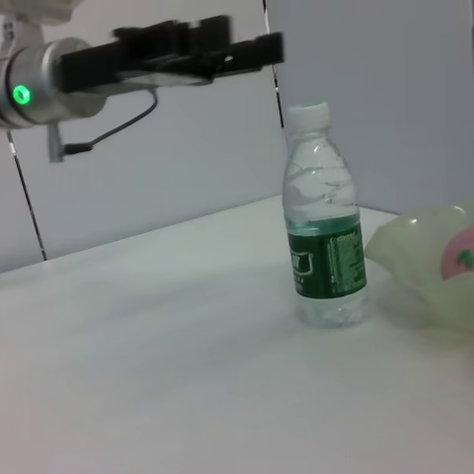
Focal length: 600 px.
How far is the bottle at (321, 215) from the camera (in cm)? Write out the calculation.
Real size: about 17.7 cm
Endpoints: (306, 106), (338, 327)
Size in the image = sqrt((338 - 306)^2 + (327 - 106)^2) = 223 px
Distance = focal length * real size / size in the image = 600 * 17.7 / 223 = 47.6 cm
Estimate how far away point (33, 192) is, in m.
0.828
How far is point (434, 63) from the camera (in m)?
0.641
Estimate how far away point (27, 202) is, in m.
0.829
